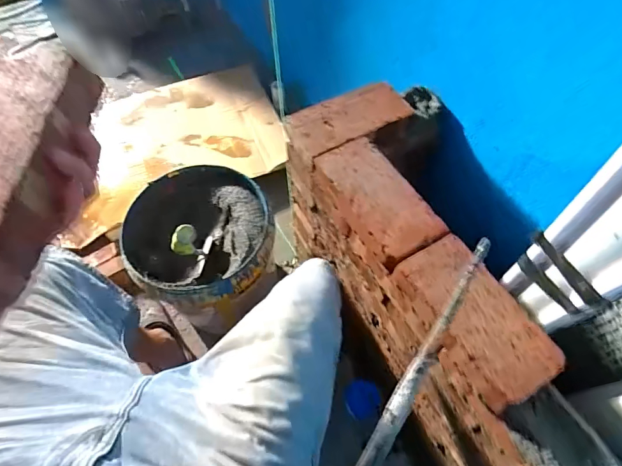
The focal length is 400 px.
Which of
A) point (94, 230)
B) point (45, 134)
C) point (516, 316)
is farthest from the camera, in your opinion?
point (94, 230)

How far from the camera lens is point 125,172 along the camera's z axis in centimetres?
121.8

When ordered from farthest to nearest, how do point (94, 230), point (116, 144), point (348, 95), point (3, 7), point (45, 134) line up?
point (3, 7), point (116, 144), point (94, 230), point (348, 95), point (45, 134)

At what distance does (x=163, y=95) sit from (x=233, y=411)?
3.899 feet

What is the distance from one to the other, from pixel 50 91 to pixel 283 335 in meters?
0.365

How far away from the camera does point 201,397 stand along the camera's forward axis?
1.648ft

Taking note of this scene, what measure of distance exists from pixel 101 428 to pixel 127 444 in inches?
1.41

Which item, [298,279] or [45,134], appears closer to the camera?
[45,134]

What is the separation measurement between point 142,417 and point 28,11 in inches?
75.96

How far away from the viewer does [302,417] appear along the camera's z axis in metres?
0.474

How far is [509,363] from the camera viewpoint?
49.7 centimetres

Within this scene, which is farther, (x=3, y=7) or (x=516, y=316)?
(x=3, y=7)

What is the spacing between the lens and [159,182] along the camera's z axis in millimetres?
889

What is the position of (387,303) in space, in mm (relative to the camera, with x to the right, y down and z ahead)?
(132, 122, 689)

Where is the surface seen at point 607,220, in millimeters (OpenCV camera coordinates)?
(313, -13, 422)

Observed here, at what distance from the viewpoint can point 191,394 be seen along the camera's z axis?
0.504 metres

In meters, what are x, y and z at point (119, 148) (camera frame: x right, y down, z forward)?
(-0.609, -0.269, 1.261)

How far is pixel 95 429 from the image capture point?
443 mm

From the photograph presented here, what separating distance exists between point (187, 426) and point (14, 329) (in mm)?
277

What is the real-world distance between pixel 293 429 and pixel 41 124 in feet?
1.294

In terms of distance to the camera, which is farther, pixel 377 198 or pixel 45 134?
pixel 377 198

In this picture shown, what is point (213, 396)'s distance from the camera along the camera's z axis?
494mm

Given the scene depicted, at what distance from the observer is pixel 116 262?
3.428 ft
